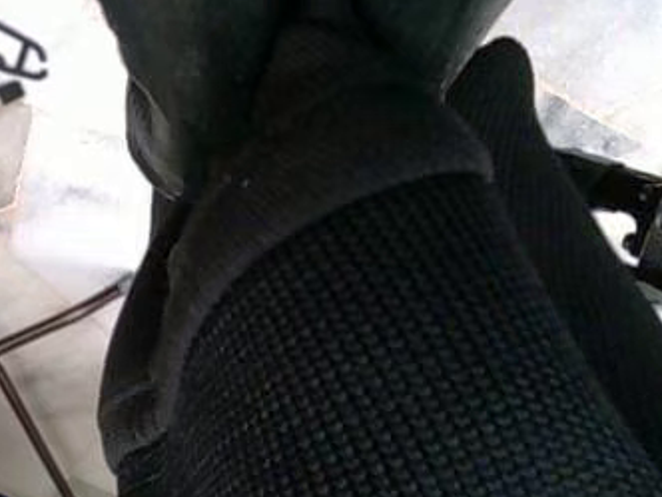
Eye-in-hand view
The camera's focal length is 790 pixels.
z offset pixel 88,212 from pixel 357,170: 99 cm.
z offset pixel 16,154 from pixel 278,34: 96 cm.
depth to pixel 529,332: 6 cm.
